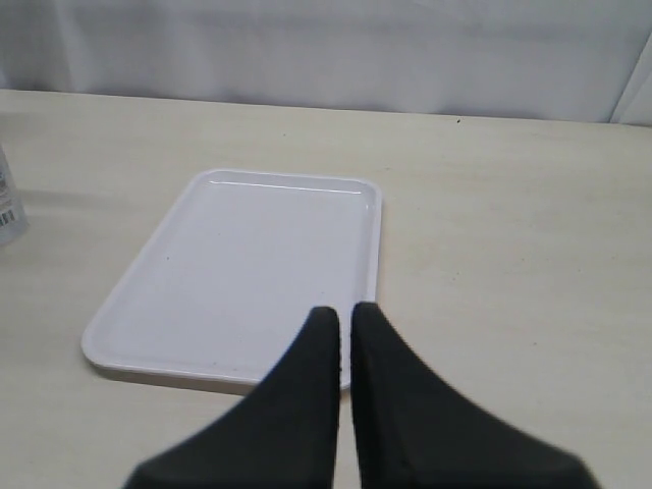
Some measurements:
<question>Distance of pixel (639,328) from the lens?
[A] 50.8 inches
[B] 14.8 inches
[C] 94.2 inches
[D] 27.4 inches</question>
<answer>B</answer>
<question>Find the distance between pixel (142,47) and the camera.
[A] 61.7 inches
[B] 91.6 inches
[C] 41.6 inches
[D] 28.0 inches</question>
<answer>D</answer>
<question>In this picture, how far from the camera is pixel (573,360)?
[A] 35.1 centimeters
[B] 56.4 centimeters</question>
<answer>A</answer>
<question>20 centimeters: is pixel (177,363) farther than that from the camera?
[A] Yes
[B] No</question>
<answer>A</answer>
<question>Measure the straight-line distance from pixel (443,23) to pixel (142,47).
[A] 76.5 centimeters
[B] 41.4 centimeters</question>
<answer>B</answer>
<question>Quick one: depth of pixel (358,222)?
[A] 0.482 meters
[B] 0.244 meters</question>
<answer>A</answer>
